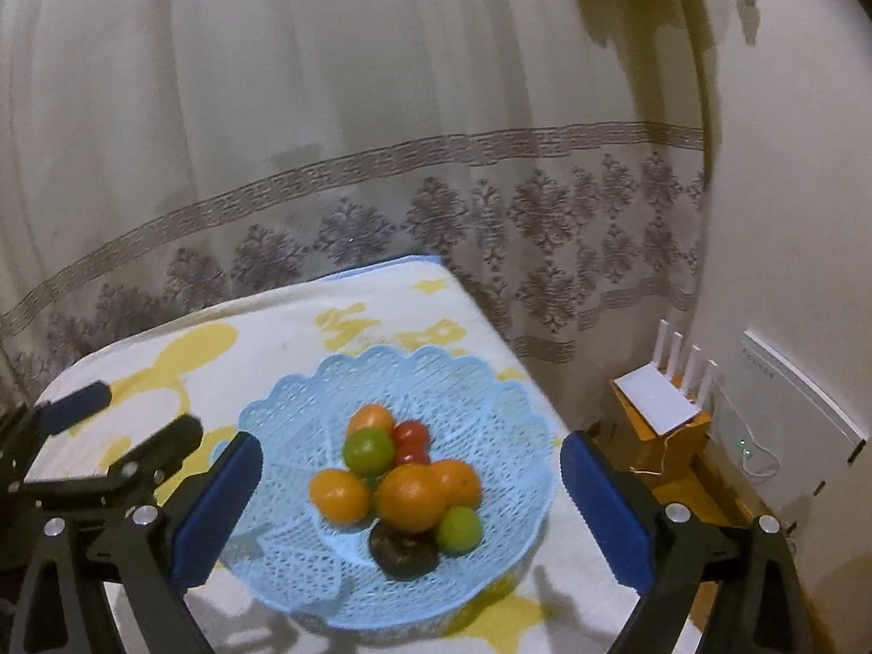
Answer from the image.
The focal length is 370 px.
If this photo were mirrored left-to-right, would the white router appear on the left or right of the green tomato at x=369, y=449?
left
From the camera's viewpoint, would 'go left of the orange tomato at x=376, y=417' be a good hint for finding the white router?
no
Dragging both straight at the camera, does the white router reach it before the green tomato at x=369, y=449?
no
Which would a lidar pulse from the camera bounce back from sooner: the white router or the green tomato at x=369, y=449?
the green tomato
